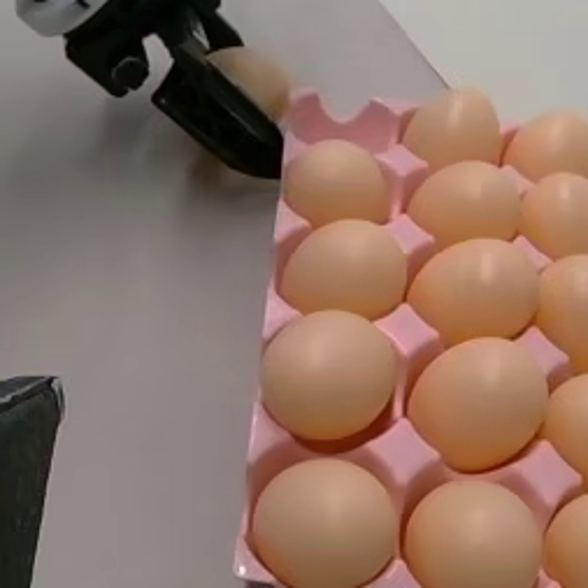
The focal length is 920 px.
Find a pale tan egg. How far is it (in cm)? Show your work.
Location: (477, 400)
Edge pixels: (433, 445), (531, 356)
Size in pixels = √((531 - 433)² + (445 - 356)²) = 132 px
Physical size ≈ 4.3 cm
Distance from the camera = focal length × physical size / size in pixels = 920 × 4.3 / 132 = 30.0 cm
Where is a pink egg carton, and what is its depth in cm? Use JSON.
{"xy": [391, 447], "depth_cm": 28.4}
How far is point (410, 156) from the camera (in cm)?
38.4
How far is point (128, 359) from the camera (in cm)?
33.7
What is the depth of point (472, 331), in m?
0.318
